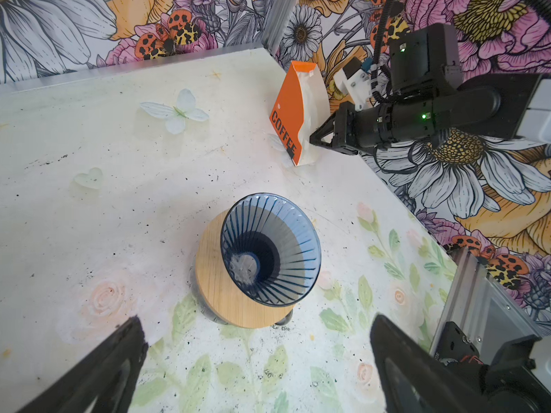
**How much depth separates the spot at pixel (x=482, y=89) from the spot at pixel (x=80, y=102)?**
88 millimetres

**whether the spot at pixel (x=192, y=318) is farther from the viewer than the spot at pixel (x=353, y=234)**
no

**i need the depth for the spot at pixel (x=429, y=259)**
535 millimetres

**Estimate the camera's range to the spot at pixel (x=232, y=25).**
555 millimetres

**Give me the range from the camera to the spot at pixel (x=323, y=318).**
371 millimetres

**Give the 3D distance separating the spot at pixel (x=482, y=89) and the spot at pixel (x=429, y=259).**
373 millimetres

**Based on this photo, what's the distance between the spot at pixel (x=232, y=25) and the spot at pixel (x=323, y=318)?**
635 millimetres

**Checking: how far is the spot at pixel (x=353, y=234) from the spot at pixel (x=192, y=318)?**
323 millimetres

